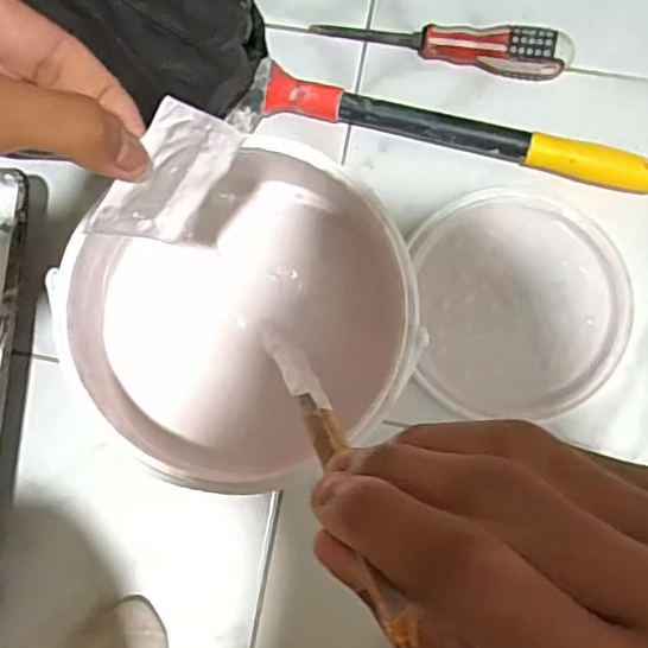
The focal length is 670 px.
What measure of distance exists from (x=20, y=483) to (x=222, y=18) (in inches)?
14.88

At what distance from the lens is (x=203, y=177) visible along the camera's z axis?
273 millimetres

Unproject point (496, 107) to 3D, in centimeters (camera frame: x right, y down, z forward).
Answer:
(14.0, -17.5, 53.9)

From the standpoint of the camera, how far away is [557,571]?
0.452ft

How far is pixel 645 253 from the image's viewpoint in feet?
1.66

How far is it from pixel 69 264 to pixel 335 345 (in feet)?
0.49

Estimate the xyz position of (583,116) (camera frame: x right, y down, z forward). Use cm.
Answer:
(20.4, -16.3, 52.4)

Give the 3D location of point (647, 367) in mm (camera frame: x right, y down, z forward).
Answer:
(240, 32, 495)

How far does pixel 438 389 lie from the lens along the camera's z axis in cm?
50.6

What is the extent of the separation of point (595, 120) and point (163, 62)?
0.33m

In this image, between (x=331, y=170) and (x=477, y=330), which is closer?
(x=331, y=170)

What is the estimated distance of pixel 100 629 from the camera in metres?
0.48

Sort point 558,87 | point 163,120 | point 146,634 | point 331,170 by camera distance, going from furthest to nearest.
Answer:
1. point 558,87
2. point 146,634
3. point 331,170
4. point 163,120

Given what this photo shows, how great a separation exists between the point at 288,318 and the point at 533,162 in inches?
9.41

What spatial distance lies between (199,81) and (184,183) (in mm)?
241

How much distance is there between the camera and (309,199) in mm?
392

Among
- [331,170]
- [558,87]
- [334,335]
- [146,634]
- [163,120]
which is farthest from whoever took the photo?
[558,87]

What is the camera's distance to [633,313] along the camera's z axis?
0.50 meters

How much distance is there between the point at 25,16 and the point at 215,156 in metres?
0.08

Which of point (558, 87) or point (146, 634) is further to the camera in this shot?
point (558, 87)

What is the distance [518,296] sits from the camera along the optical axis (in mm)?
506

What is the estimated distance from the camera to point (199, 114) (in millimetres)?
242
